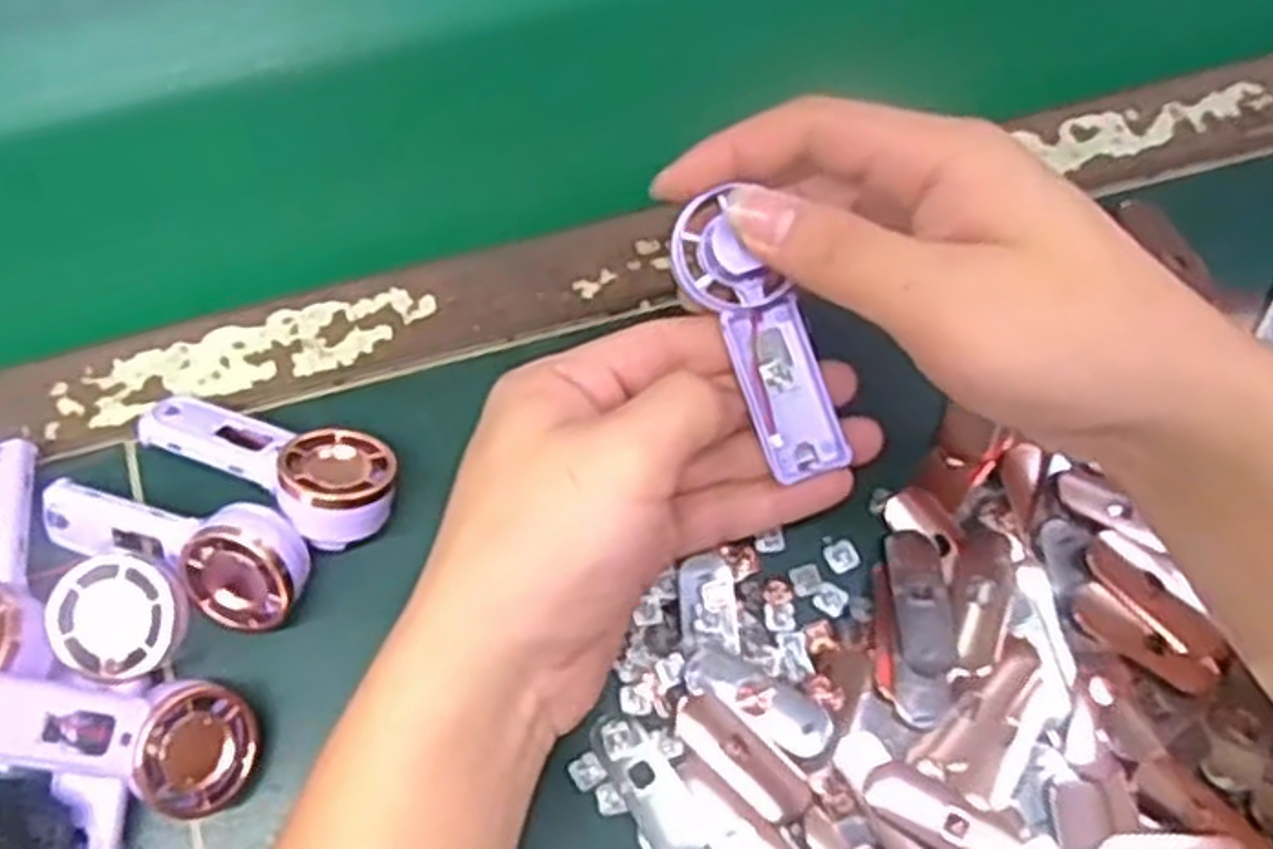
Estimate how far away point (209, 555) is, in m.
0.361
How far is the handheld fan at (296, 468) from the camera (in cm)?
39.0
